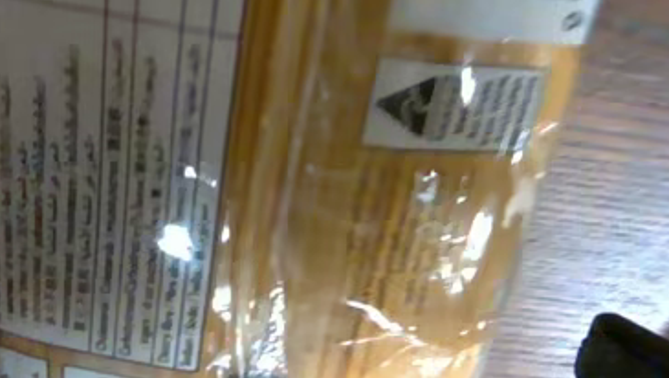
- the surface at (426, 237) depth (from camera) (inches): 3.1
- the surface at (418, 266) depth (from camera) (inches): 3.2
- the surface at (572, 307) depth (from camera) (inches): 5.0
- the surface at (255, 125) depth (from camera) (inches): 2.7
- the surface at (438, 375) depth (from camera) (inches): 3.7
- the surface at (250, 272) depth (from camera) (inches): 3.1
